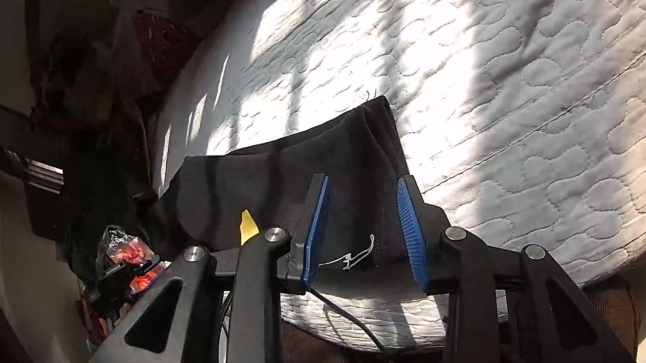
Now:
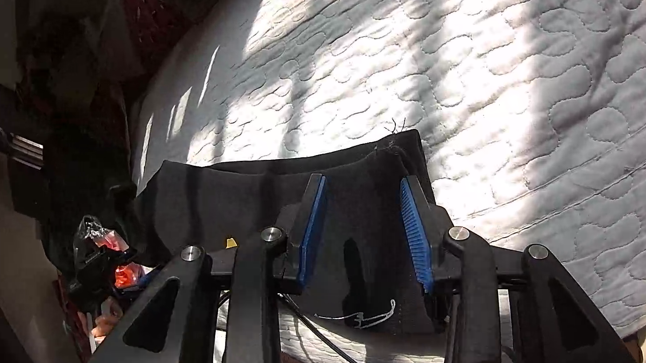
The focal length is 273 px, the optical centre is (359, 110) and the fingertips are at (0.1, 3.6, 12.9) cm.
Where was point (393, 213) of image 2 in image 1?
[370, 168]
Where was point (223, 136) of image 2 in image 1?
[237, 128]
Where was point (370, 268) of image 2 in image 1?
[352, 215]
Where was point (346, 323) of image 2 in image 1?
[337, 266]
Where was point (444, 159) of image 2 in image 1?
[409, 118]
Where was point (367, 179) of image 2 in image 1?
[349, 142]
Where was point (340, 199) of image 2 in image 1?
[329, 162]
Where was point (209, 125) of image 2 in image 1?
[225, 121]
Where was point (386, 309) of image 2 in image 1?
[367, 244]
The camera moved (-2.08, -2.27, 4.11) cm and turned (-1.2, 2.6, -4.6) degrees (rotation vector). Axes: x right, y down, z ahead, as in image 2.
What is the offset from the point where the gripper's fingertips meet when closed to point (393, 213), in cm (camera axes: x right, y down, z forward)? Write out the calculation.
In image 1: (370, 168)
Lens distortion: too large to triangulate
Depth by eye ≈ 12.8 cm
Right of the camera ≈ 1.7 cm
Down from the camera ≈ 5.1 cm
Offset = (right, down, depth) - fingertips = (1.7, 5.1, 12.8) - (0.1, 3.6, 12.9) = (1.6, 1.5, -0.1) cm
Between the fingers? maybe
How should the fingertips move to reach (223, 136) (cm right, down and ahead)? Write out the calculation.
In image 1: (237, 128)
Lens distortion: too large to triangulate
Depth by eye ≈ 24.7 cm
Right of the camera ≈ -13.6 cm
Down from the camera ≈ 2.6 cm
Offset = (right, down, depth) - fingertips = (-13.6, 2.6, 24.7) - (0.1, 3.6, 12.9) = (-13.7, -1.0, 11.8) cm
Between the fingers? no
